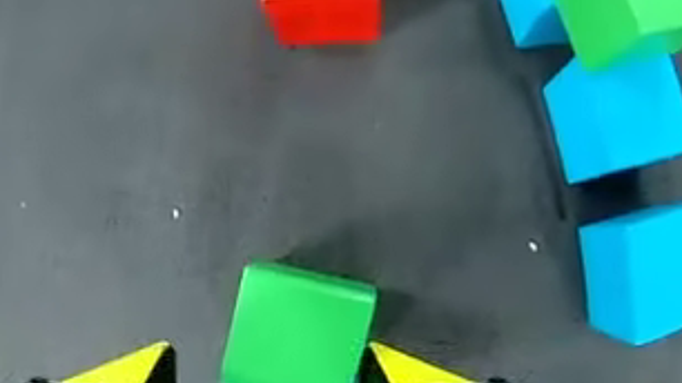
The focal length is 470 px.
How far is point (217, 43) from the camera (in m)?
0.14
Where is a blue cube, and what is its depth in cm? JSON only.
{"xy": [649, 261], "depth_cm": 8.4}
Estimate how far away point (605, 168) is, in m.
0.10
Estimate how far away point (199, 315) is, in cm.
13.3
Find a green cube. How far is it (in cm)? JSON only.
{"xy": [301, 323], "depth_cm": 9.9}
